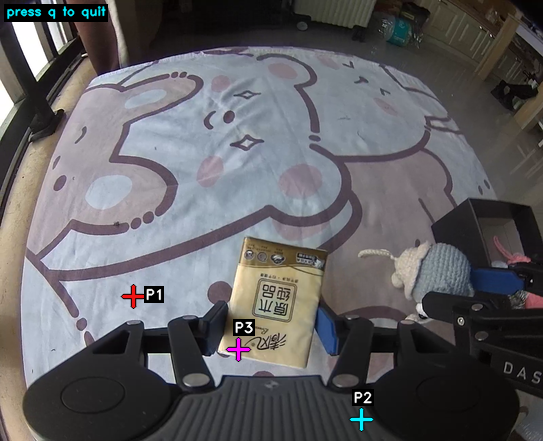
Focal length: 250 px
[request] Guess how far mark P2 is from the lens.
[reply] Mark P2 appears at a camera distance of 4.0 cm.
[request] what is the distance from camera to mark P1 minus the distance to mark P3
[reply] In this image, mark P1 is behind mark P3 by roughly 7.5 cm.
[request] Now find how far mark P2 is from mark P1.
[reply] The distance from mark P1 to mark P2 is 20.9 cm.
